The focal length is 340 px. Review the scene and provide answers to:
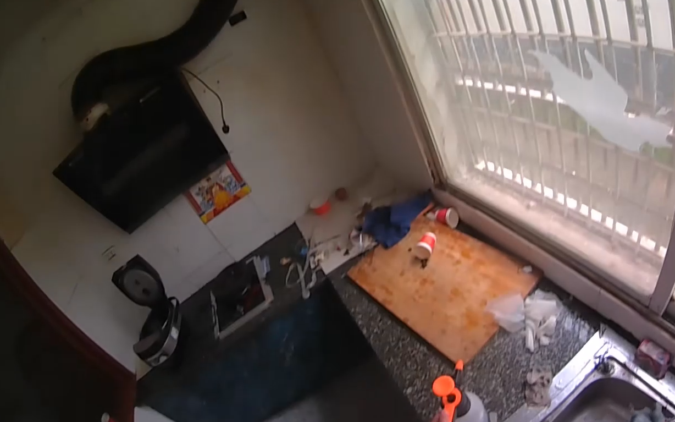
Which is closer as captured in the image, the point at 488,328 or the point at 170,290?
the point at 488,328

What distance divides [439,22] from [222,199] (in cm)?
130.4

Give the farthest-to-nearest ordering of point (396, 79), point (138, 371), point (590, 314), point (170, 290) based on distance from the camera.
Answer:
point (170, 290) > point (138, 371) > point (396, 79) > point (590, 314)

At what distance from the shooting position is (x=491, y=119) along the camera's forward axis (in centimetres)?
108.9

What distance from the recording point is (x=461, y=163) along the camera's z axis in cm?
137.6

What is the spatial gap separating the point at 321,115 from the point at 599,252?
145.6 cm

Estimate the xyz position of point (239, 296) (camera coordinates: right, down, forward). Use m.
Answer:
(-0.489, 0.412, 1.574)

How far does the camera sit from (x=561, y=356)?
0.700 m

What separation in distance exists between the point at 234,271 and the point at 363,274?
2.674 ft

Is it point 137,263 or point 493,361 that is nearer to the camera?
point 493,361

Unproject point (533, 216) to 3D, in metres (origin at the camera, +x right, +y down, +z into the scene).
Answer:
(0.669, 0.016, 1.019)

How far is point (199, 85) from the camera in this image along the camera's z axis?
138.9 centimetres

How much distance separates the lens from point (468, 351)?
857 millimetres

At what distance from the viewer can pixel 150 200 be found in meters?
1.597

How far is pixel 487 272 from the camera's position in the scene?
3.383 ft

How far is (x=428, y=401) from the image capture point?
809mm

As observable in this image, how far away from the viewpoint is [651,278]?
1.941 feet

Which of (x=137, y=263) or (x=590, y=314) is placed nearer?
(x=590, y=314)

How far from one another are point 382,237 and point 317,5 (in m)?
1.156

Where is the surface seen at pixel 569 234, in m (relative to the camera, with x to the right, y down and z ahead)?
(0.718, 0.073, 0.872)

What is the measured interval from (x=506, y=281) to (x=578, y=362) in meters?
0.362

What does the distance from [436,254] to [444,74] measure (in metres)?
0.688

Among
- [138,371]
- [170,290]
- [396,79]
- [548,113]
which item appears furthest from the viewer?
[170,290]
